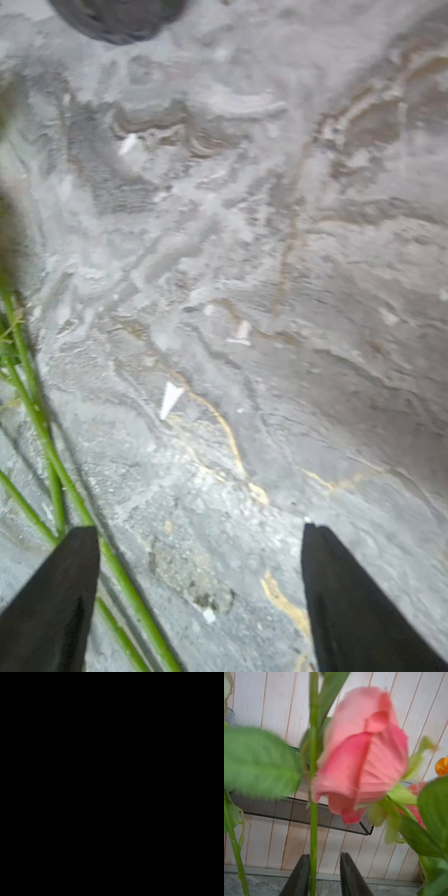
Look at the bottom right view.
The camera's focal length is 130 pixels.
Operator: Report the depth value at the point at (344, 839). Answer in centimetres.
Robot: 46.0 cm.
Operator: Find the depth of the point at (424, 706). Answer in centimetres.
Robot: 40.3 cm.
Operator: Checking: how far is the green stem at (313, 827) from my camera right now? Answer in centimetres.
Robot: 8.0 cm.
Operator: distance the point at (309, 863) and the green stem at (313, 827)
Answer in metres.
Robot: 0.024 m.
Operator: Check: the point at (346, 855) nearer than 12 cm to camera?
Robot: Yes.
